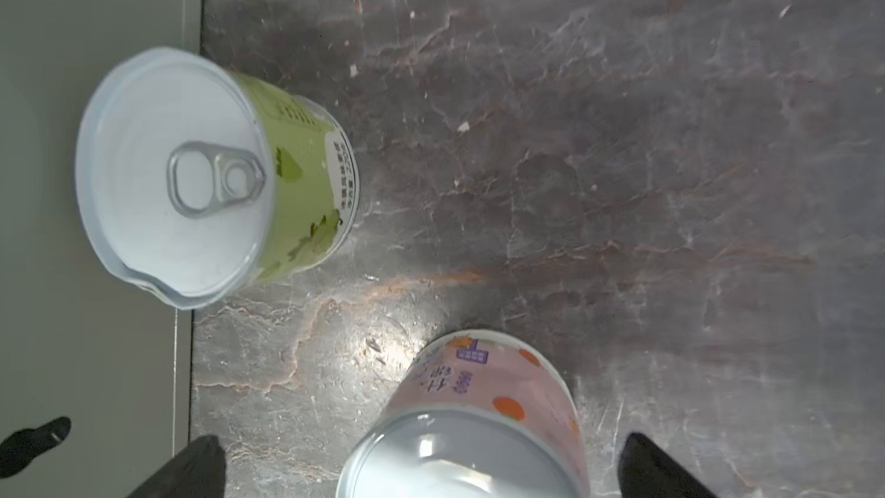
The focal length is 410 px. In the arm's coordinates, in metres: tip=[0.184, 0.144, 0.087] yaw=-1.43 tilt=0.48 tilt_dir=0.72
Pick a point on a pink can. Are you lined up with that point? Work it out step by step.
Pink can: at (479, 488)
Going straight down, the gripper lands at: (434, 426)
Gap right in the picture ≈ 0.012 m
Gap up in the picture ≈ -0.015 m
Picture right, in the arm's axes = (cos(yaw), sin(yaw)) = (cos(-1.43), sin(-1.43)) = (0.140, -0.990)
Picture up, in the arm's axes = (-sin(yaw), cos(yaw)) = (0.990, 0.140)
Move = gap right · picture right + gap up · picture up = 0.012 · (0.140, -0.990) + (-0.015) · (0.990, 0.140) = (-0.013, -0.014) m
New position = tip + move = (0.184, 0.144) + (-0.013, -0.014) = (0.171, 0.130) m
Distance to move = √((-0.013)² + (-0.014)²) = 0.019 m
Lined up (within 0.02 m)? 0.019 < 0.02, so yes
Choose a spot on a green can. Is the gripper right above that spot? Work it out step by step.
Green can: at (179, 175)
Going straight down, the gripper lands at: (434, 426)
Gap right in the picture ≈ -0.082 m
Gap up in the picture ≈ 0.065 m
Picture right, in the arm's axes = (cos(yaw), sin(yaw)) = (cos(-1.43), sin(-1.43)) = (0.140, -0.990)
Picture up, in the arm's axes = (-sin(yaw), cos(yaw)) = (0.990, 0.140)
Move = gap right · picture right + gap up · picture up = -0.082 · (0.140, -0.990) + 0.065 · (0.990, 0.140) = (0.053, 0.090) m
New position = tip + move = (0.184, 0.144) + (0.053, 0.090) = (0.237, 0.234) m
Distance to move = √(0.053² + 0.090²) = 0.104 m
Lined up (within 0.02 m)? 0.104 ≥ 0.02, so no
